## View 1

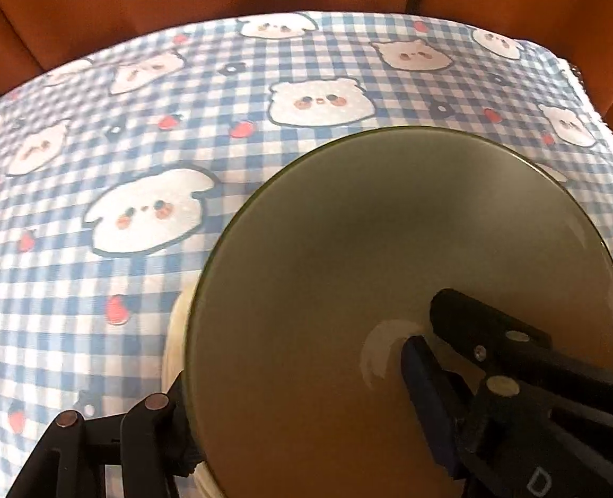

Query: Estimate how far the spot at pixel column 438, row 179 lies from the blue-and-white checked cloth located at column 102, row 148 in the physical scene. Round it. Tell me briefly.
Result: That's roughly 32 cm.
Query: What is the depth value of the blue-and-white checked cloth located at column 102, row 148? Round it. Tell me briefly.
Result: Looks like 27 cm.
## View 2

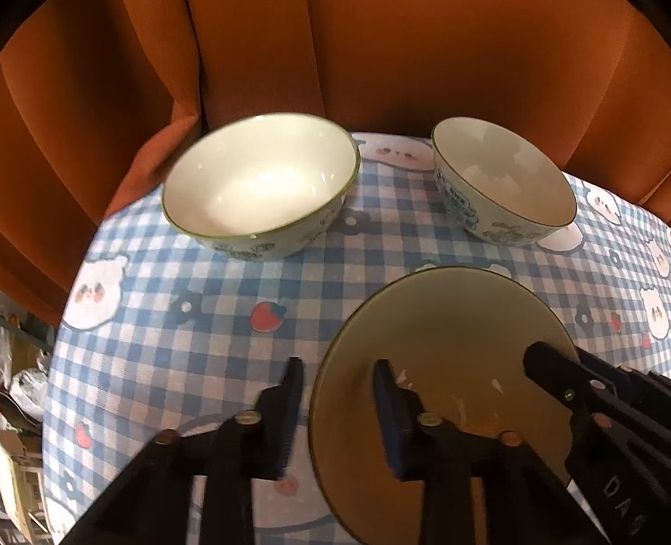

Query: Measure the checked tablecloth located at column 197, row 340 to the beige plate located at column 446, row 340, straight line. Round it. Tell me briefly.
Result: Roughly 16 cm in a straight line.
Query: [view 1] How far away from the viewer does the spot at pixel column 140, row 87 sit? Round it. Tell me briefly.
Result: It's about 32 cm away.
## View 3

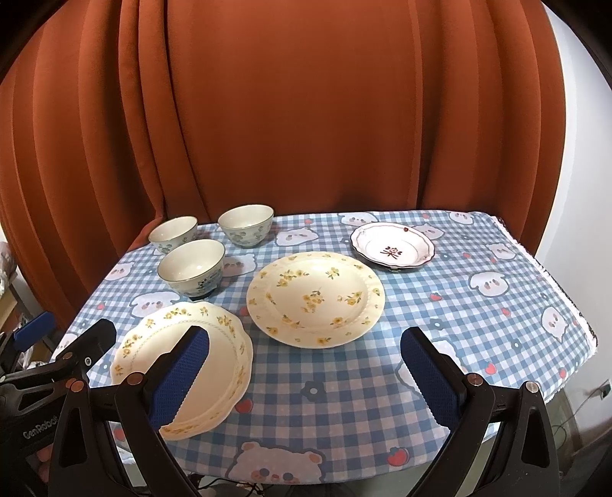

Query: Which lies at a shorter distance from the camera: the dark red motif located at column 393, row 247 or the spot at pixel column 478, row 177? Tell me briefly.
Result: The dark red motif located at column 393, row 247, by the look of it.
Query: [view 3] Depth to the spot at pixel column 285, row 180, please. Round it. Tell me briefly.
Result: 59 cm or so.
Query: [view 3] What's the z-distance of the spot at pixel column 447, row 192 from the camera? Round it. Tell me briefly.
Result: 61 cm from the camera.
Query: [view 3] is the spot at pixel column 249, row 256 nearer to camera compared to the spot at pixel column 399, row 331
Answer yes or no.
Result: No.
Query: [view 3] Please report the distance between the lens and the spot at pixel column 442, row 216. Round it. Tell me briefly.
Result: Roughly 61 cm from the viewpoint.
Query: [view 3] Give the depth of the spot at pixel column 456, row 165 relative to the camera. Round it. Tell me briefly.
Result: I'd say 56 cm.
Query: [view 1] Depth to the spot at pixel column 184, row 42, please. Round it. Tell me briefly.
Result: That's 37 cm.
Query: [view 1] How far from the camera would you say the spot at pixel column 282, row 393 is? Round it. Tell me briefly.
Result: 9 cm or so.
